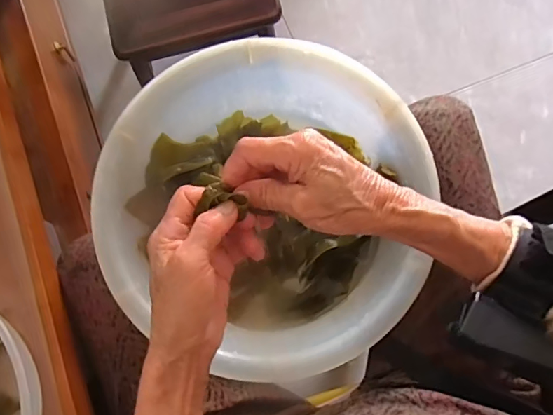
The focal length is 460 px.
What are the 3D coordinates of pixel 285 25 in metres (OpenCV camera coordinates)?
(0.020, -0.407, 1.032)

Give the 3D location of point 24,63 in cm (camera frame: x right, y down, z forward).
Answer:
(-38.5, -22.0, 69.5)

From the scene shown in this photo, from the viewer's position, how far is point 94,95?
0.99 meters

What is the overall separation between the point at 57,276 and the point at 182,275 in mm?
221

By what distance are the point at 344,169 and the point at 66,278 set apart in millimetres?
303

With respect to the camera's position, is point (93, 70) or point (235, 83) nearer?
point (235, 83)

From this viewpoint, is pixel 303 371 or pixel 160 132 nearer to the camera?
pixel 303 371

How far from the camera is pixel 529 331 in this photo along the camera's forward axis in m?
0.29

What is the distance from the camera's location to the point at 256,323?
20.16 inches

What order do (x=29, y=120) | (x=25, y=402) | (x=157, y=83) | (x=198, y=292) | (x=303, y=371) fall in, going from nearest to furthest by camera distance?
(x=198, y=292)
(x=25, y=402)
(x=303, y=371)
(x=157, y=83)
(x=29, y=120)

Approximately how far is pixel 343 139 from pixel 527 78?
68.9 cm

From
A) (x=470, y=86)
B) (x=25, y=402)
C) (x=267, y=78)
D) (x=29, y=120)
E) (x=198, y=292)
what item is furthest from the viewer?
(x=470, y=86)

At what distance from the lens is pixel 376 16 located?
1.03m

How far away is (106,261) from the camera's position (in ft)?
1.42

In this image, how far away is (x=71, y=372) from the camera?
0.40m

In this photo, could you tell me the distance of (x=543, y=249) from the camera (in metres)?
0.29

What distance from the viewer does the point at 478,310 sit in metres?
0.29

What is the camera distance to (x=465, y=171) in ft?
1.48

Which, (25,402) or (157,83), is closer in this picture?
(25,402)

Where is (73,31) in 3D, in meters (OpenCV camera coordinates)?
(-0.439, -0.380, 0.985)

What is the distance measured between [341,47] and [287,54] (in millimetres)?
606

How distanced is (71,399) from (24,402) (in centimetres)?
6.1

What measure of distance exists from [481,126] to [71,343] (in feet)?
2.90
